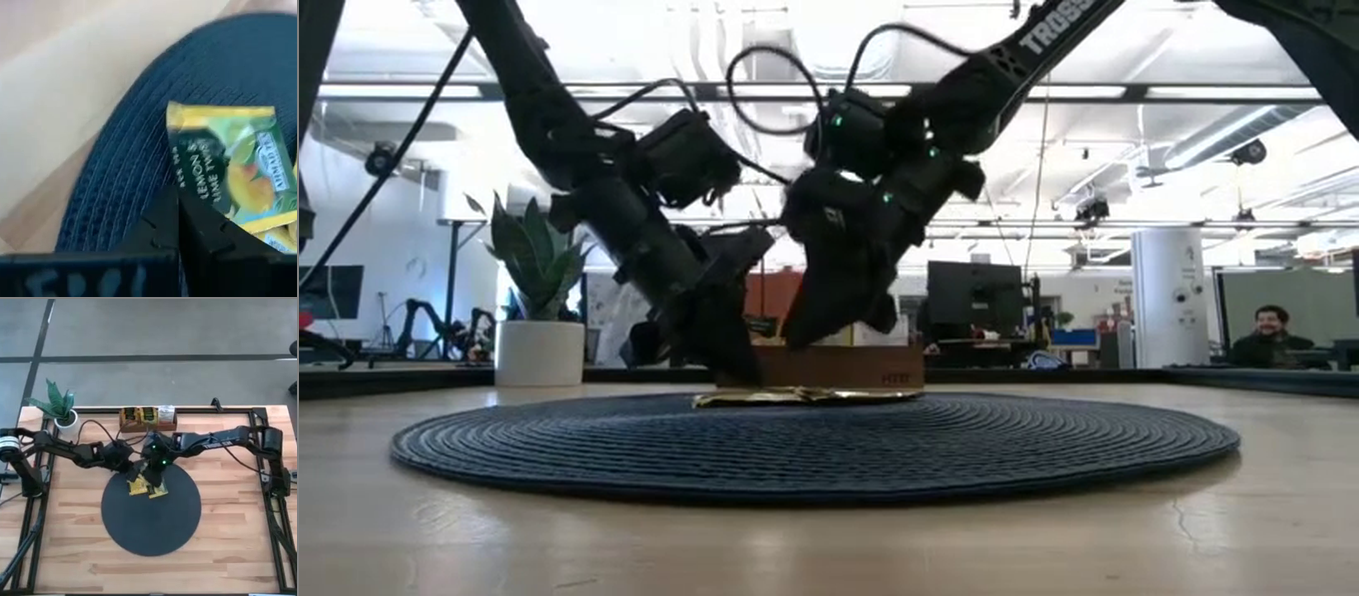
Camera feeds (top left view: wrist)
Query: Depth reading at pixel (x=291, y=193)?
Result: About 133 mm.
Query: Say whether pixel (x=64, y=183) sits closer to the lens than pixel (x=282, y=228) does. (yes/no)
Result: Yes.
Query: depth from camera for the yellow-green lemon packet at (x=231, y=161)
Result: About 125 mm.
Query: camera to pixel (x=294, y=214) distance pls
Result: About 130 mm.
